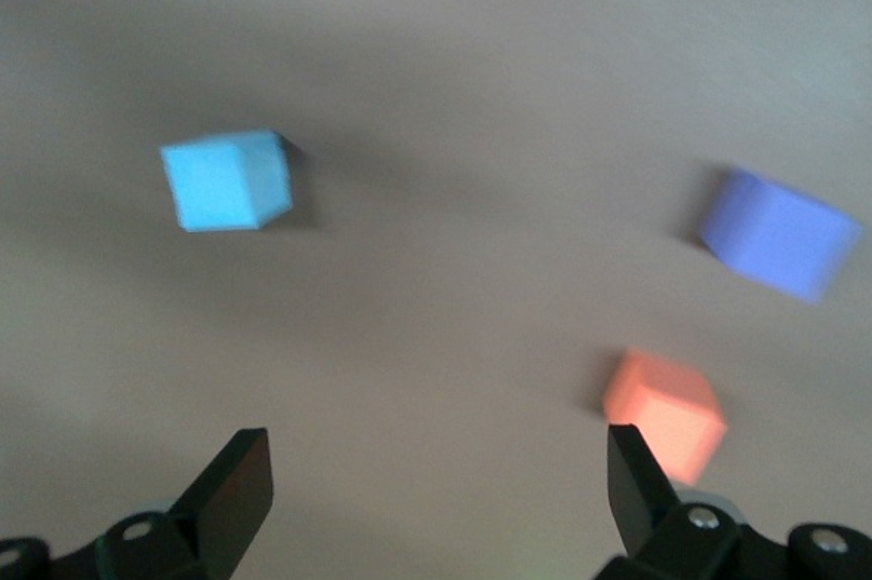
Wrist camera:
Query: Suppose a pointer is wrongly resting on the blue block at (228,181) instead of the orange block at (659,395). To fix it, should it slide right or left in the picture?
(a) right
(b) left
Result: a
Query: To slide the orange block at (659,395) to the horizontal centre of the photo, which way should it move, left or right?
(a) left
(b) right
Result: a
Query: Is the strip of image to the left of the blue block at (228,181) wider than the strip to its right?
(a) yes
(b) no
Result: b
